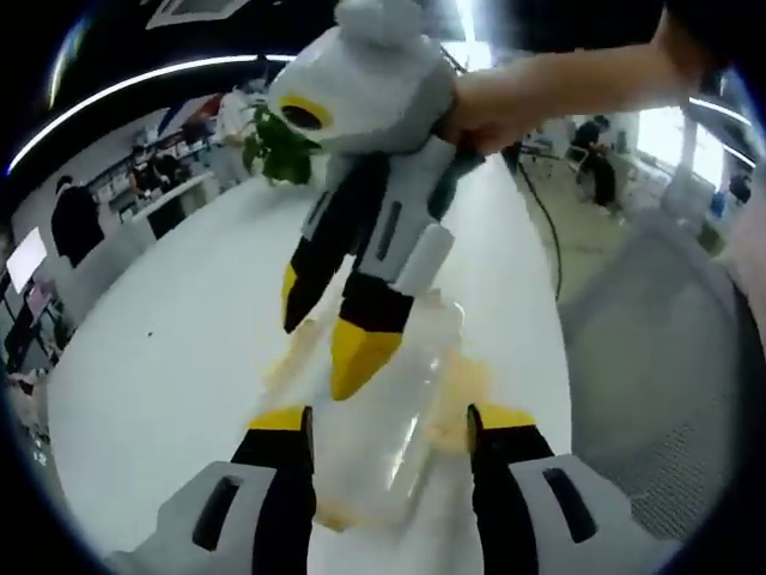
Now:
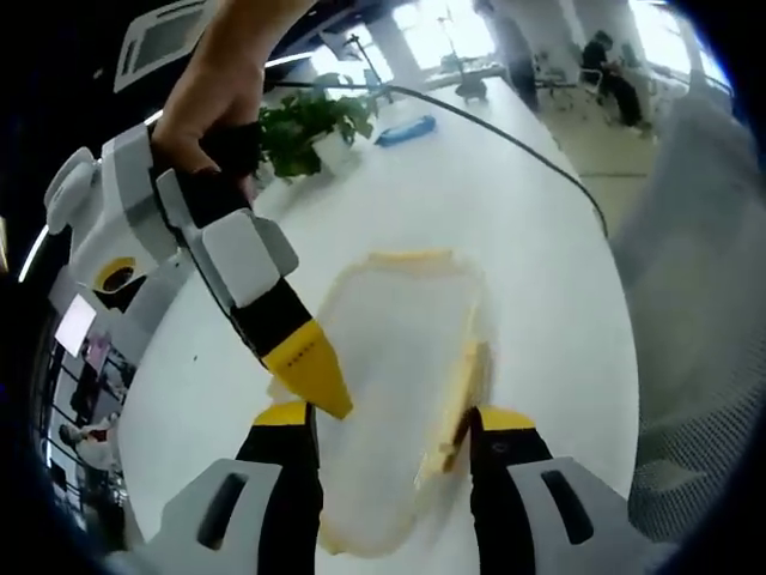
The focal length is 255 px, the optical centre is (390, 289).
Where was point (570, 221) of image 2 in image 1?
[528, 284]
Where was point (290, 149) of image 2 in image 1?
[286, 153]
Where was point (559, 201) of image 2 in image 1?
[522, 266]
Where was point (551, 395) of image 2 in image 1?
hidden
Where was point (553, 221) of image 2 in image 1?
[514, 281]
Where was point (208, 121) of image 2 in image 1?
moved
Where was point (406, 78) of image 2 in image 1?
hidden
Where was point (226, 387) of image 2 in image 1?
[179, 373]
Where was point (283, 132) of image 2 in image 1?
[285, 134]
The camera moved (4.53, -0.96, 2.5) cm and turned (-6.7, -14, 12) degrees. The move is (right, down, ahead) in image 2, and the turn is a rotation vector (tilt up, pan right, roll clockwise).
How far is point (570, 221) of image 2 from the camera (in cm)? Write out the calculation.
In image 1: (528, 284)
Lens distortion: too large to triangulate
Estimated depth ~ 22.3 cm
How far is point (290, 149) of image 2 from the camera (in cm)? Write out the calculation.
In image 1: (286, 153)
Lens distortion: too large to triangulate
Estimated depth ~ 51.7 cm
